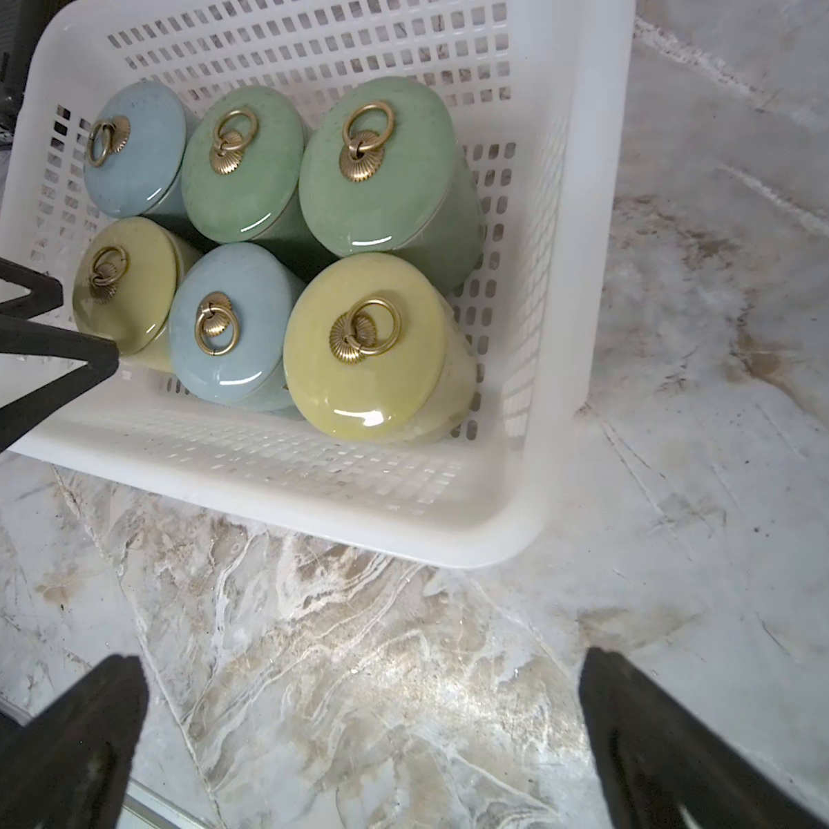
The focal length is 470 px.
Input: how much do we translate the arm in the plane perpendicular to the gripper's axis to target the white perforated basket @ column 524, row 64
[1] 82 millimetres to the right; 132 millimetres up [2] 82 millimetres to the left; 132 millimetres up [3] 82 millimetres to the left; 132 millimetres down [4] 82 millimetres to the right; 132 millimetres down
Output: 1
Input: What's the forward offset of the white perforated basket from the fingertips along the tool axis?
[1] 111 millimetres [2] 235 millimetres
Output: 2
